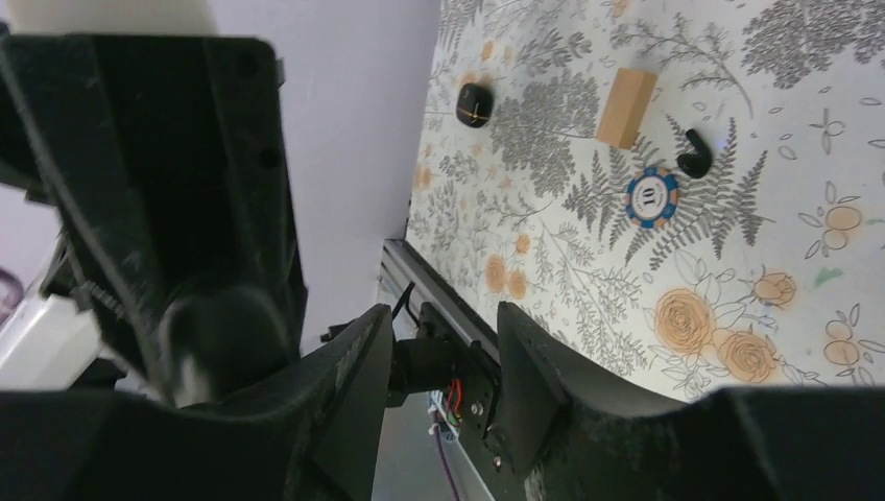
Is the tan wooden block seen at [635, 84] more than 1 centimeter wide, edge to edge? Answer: yes
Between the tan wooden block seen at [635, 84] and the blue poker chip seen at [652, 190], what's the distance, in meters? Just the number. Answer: 0.071
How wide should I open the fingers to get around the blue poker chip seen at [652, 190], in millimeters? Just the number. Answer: 35
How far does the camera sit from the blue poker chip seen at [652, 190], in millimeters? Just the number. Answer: 290
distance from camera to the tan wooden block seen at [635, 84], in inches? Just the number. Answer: 11.5
